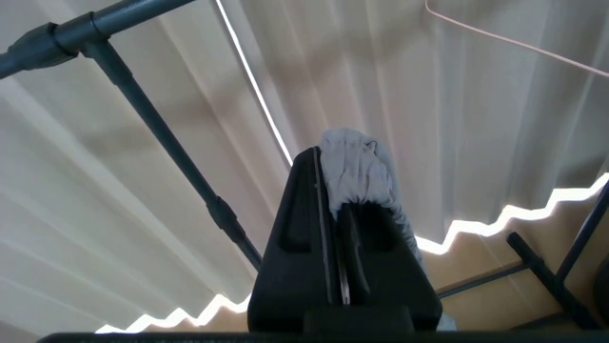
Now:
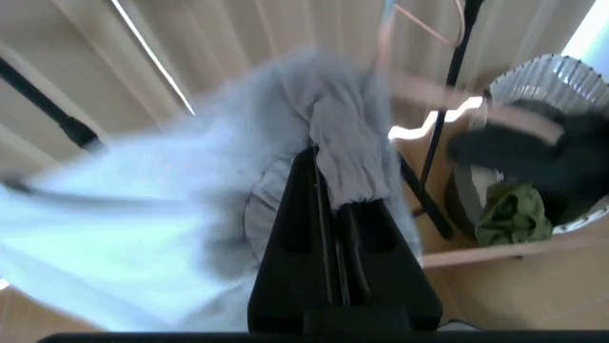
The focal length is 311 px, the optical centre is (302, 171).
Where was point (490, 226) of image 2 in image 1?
out of view
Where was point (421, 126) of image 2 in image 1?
[545, 205]
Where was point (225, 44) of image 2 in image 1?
[346, 119]
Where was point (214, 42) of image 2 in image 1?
[335, 117]
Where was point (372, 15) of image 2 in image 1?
[502, 88]
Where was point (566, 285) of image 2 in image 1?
out of view
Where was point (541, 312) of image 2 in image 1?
out of view
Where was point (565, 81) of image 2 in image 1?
out of view
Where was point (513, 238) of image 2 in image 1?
out of view
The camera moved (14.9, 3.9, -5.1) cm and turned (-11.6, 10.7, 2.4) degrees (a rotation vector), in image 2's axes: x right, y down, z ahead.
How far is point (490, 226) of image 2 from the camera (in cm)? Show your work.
Same point in image 1: out of view, so can't triangulate
Estimated depth ≈ 73.7 cm
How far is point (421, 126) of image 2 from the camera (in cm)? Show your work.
Same point in image 1: (545, 205)
Lens distortion: small
Corrected for the turn = (545, 205) rotated by (11.6, -10.7, -2.4) degrees = (463, 133)
Shift in x = 463 − 421 = 42 px
Pixels from centre = 463 − 302 = 161 px
Depth = (focal length × move right − pixels from centre × move ahead) ÷ shift = (311 × 14.9 − 161 × (-5.1)) ÷ 42 = (4633.9 − (-821.1)) ÷ 42 = 5455 ÷ 42 = 129.9 cm
